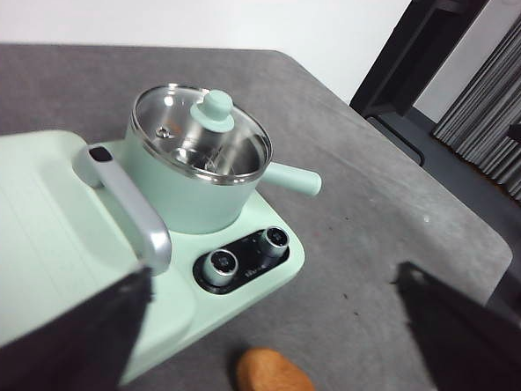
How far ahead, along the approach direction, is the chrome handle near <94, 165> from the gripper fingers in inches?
about 9.2 inches
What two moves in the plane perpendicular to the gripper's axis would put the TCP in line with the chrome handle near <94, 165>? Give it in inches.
6.4 inches left, 1.7 inches down
